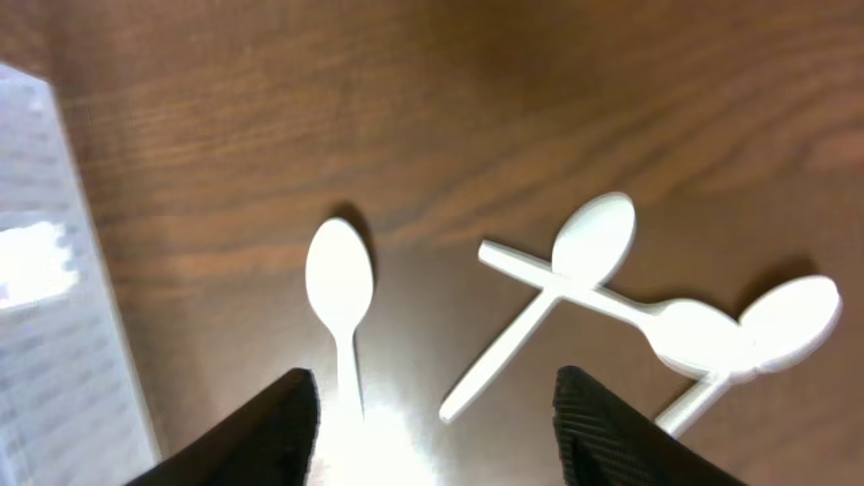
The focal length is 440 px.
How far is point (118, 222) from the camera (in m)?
0.264
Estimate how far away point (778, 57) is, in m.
0.247
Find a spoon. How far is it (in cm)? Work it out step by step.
Location: (338, 258)
Edge pixels: (333, 219), (353, 425)
Apparent size = √((353 − 333)² + (425 − 219)²) = 207 px
Physical size ≈ 12.8 cm
Depth = focal length × physical size ÷ apparent size = 440 × 12.8 ÷ 207 = 27.2 cm
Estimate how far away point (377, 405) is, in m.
0.269
